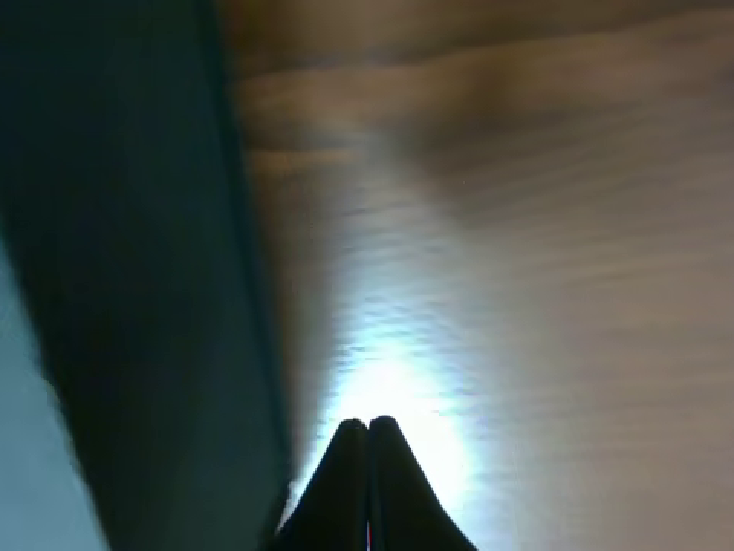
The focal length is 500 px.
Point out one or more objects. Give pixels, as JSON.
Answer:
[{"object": "box wall", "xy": [106, 262]}]

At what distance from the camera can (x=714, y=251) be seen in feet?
0.423

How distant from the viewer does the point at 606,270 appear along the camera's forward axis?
0.135 metres

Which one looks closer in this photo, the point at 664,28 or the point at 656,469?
the point at 664,28

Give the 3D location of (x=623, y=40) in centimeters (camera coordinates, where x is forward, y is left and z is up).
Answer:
(11.7, -6.0, 5.5)

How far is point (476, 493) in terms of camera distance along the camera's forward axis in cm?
16.4

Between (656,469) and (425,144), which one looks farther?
(656,469)

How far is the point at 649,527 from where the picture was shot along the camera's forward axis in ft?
0.521

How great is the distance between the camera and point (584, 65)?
0.391 feet

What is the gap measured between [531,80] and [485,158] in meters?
0.021

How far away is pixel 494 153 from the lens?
129 millimetres

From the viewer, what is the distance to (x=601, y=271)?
13.5 cm

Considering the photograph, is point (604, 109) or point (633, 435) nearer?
point (604, 109)

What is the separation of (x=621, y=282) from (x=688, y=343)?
0.087ft

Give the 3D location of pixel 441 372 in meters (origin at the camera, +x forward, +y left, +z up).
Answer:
(0.151, -0.022, -0.029)

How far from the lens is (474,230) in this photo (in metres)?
0.136

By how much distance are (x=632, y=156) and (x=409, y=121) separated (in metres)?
0.057

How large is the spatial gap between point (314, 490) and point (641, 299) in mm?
110
